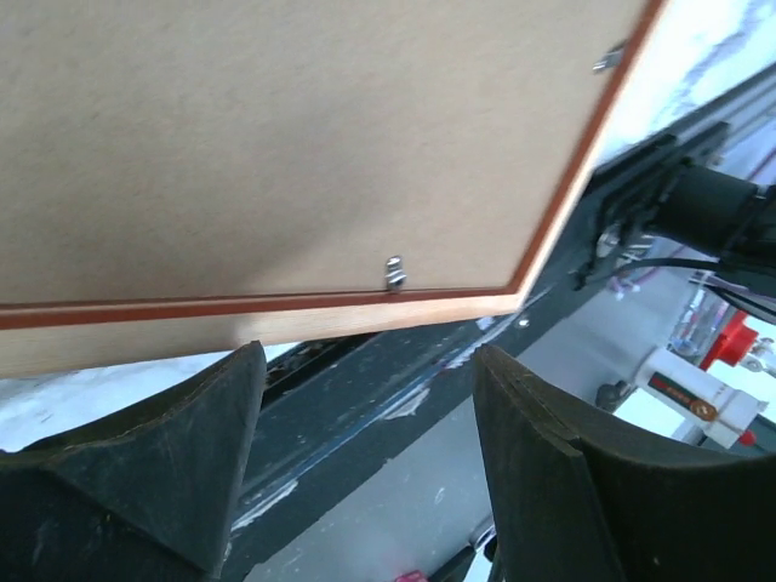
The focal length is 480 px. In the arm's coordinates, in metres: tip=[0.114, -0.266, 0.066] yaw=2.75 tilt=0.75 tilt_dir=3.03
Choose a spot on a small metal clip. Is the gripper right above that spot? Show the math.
Small metal clip: at (394, 272)
Where the gripper would land: (281, 280)
Error right in the image ≈ 0.055 m
Error up in the image ≈ -0.021 m
Image right, in the arm's axes = (cos(yaw), sin(yaw)) = (cos(2.75), sin(2.75)) = (-0.924, 0.382)
Image up, in the arm's axes = (-sin(yaw), cos(yaw)) = (-0.382, -0.924)
Move = error right × image right + error up × image up = 0.055 × (-0.924, 0.382) + (-0.021) × (-0.382, -0.924) = (-0.043, 0.040) m
New position = tip + move = (0.114, -0.266) + (-0.043, 0.040) = (0.071, -0.226) m
Distance to move = √((-0.043)² + 0.040²) = 0.059 m
Lined up (within 0.02 m)? 0.059 ≥ 0.02, so no
